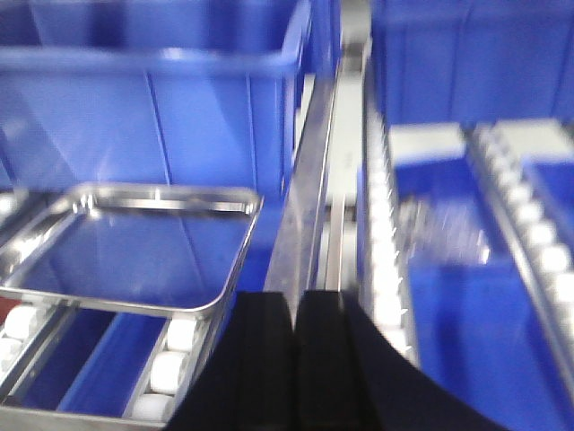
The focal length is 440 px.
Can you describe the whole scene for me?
The photo looks over a metal rack with rails lined with white rollers, with blue bins sitting on and behind it. A metal-rimmed frame is on the left, and a dark gripper pokes up from the bottom edge. The picture is a bit blurry.
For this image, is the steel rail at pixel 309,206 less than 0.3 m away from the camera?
Nope.
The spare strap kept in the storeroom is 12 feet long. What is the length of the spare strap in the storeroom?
12 feet
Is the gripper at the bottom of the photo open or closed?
It looks closed, with its two dark fingers together.
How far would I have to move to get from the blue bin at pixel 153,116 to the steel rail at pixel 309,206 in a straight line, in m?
Roughly 0.193 m.
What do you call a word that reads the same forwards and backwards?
It is called a palindrome.
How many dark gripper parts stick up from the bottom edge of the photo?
Two
